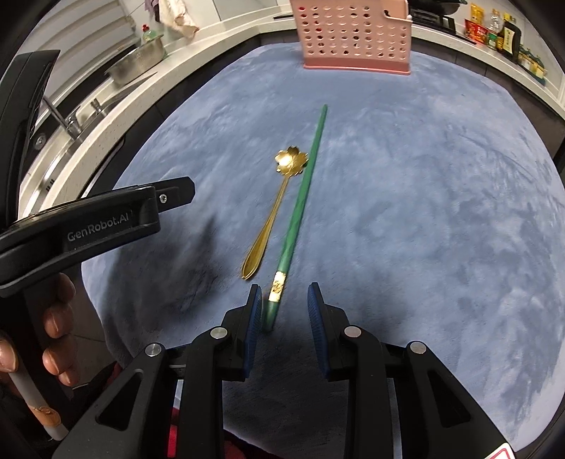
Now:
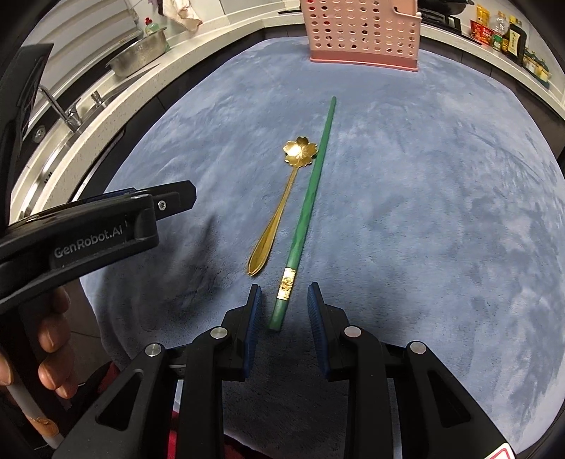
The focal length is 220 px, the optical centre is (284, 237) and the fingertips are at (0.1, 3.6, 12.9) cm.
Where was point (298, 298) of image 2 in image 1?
[288, 300]
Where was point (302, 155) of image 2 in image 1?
[292, 165]
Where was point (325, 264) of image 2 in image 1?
[313, 268]
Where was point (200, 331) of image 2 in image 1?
[199, 332]
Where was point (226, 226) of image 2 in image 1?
[222, 233]
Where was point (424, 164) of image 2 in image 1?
[413, 168]
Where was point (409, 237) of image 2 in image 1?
[394, 241]
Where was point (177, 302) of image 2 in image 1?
[177, 305]
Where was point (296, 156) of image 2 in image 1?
[287, 165]
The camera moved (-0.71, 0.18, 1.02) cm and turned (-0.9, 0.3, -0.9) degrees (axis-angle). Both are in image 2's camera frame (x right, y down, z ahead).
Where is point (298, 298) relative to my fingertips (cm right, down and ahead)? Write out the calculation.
In image 1: (288, 300)
Lens distortion: small
Without the rotation = (288, 300) rotated by (0.9, -0.3, 0.9) degrees = (286, 296)
Parallax in x = 286 − 298 = -12 px
Pixels from centre = 286 − 284 = 2 px
Depth = (focal length × move right − pixels from centre × move ahead) ÷ parallax = (220 × (-0.71) − 2 × 1.02) ÷ (-12) = (-156.2 − 2.04) ÷ (-12) = -158.24 ÷ (-12) = 13.2 cm
Right of the camera = (x − centre x) × depth ÷ focal length = (298 − 284) × 13.2 ÷ 220 = 0.8 cm
Down from the camera = (y − centre y) × depth ÷ focal length = (298 − 237) × 13.2 ÷ 220 = 3.7 cm
From the fingertips = (right, down, depth) − fingertips = (0.8, 3.7, 13.2) − (0.1, 3.6, 12.9) = (0.7, 0.1, 0.3) cm
Between the fingers? yes
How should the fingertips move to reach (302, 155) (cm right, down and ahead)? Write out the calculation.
In image 1: (292, 165)
Lens distortion: small
Without the rotation = (292, 165) rotated by (0.9, -0.3, 0.9) degrees = (292, 161)
Parallax in x = 292 − 302 = -10 px
Pixels from centre = 292 − 284 = 8 px
Depth = (focal length × move right − pixels from centre × move ahead) ÷ parallax = (220 × (-0.71) − 8 × 1.02) ÷ (-10) = (-156.2 − 8.16) ÷ (-10) = -164.36 ÷ (-10) = 16.4 cm
Right of the camera ≈ 1.4 cm
Down from the camera ≈ -6.4 cm
From the fingertips = (right, down, depth) − fingertips = (1.4, -6.4, 16.4) − (0.1, 3.6, 12.9) = (1.3, -10.0, 3.5) cm
Between the fingers? no
